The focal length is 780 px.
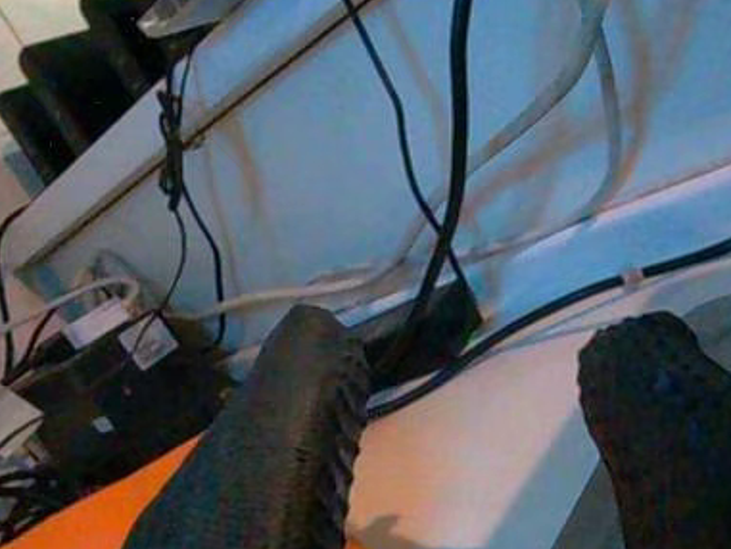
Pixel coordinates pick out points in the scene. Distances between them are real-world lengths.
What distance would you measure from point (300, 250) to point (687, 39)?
0.992ft

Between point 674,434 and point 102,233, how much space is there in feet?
2.235

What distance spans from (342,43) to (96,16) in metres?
0.267

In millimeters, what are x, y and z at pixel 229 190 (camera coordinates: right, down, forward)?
(-99, -61, 567)

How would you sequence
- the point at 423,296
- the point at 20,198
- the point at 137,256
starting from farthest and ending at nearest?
the point at 20,198
the point at 137,256
the point at 423,296

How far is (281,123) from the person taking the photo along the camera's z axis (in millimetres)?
502

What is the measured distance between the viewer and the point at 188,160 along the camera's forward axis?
581 mm

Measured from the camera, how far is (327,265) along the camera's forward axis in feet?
1.760

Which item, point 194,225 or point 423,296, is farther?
point 194,225

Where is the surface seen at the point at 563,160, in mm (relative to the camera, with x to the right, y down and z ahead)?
(104, -60, 393)

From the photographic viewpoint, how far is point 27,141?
2.443 feet

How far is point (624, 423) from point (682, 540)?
0.017 metres

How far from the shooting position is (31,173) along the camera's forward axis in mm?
818

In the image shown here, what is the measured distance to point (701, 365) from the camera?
0.280 feet

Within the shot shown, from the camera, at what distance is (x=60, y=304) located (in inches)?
28.15

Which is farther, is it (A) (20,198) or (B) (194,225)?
(A) (20,198)

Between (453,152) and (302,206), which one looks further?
(302,206)

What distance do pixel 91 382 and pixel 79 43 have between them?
0.302 metres

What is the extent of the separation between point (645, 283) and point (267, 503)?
0.331 m

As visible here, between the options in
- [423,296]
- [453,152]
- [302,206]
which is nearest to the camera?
[453,152]

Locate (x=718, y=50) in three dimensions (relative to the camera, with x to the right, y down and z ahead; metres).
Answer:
(0.156, -0.099, 0.322)

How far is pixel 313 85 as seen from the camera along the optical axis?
0.470m

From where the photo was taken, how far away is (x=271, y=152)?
51.9cm
